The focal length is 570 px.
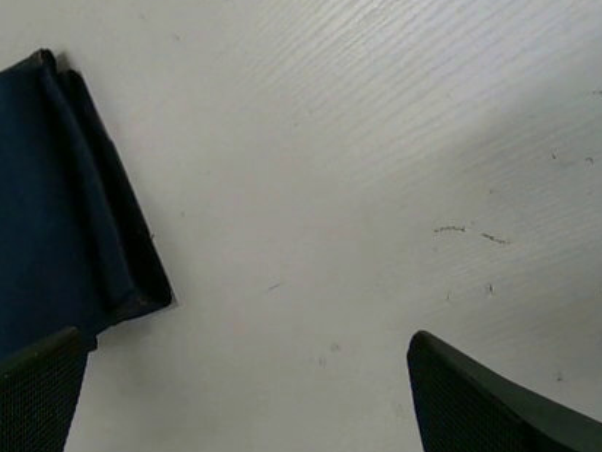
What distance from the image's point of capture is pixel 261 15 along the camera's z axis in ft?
1.020

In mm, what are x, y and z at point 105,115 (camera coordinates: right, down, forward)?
(-129, -72, 376)

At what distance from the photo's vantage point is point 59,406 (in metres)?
0.125

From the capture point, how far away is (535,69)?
260 mm

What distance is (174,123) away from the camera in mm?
354

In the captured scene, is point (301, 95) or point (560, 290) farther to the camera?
point (301, 95)

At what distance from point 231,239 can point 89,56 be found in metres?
0.151

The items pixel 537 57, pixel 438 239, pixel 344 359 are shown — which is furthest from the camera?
pixel 344 359

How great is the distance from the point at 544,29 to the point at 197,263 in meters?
0.234

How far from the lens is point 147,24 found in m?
0.344

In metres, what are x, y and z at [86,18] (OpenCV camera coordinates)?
(-0.136, -0.131, 0.364)

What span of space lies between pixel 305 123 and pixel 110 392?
0.932ft

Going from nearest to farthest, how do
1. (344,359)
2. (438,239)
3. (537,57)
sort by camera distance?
1. (537,57)
2. (438,239)
3. (344,359)

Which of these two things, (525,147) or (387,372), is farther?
(387,372)

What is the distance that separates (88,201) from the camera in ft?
1.250

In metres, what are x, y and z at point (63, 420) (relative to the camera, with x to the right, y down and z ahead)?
(-0.056, 0.046, 0.128)

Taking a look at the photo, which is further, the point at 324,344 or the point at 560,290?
the point at 324,344

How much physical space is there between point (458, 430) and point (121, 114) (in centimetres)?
32.0

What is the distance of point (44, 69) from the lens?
1.227 feet

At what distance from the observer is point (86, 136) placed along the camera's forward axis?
1.236 feet

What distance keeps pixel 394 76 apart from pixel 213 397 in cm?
24.8

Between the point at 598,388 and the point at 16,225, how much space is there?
38.1cm

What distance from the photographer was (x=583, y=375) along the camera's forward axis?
11.04 inches
